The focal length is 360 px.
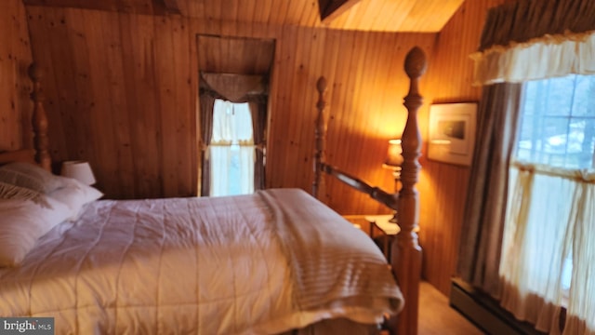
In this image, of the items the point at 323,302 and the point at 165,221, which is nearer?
the point at 323,302

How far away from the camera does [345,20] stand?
301 centimetres

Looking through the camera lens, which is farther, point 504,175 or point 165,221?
point 504,175

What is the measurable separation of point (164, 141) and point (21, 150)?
1064 millimetres

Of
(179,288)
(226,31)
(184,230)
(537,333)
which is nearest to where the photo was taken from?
(179,288)

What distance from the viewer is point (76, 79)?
3029mm

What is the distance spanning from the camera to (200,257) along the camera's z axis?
5.07ft

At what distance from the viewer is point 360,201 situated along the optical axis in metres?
4.03

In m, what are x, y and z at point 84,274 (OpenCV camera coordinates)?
(-0.82, 0.41, 1.40)

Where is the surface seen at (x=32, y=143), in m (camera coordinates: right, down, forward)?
(-2.13, -0.19, 2.91)

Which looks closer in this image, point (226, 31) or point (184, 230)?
point (184, 230)

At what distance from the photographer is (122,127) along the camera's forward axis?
3277 millimetres

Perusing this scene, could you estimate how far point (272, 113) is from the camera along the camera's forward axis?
3480 mm

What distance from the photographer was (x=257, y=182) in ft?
13.2

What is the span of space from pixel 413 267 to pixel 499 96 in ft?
4.91

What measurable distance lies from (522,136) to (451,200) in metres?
0.85

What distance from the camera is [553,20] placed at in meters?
2.06

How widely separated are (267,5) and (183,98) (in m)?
1.10

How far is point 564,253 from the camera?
2074 millimetres

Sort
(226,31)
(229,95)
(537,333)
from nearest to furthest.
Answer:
(537,333)
(226,31)
(229,95)

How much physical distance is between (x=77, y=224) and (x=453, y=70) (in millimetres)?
2947

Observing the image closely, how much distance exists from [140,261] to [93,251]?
0.24 m

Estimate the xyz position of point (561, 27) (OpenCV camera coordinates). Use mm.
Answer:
(1462, -773, 2006)
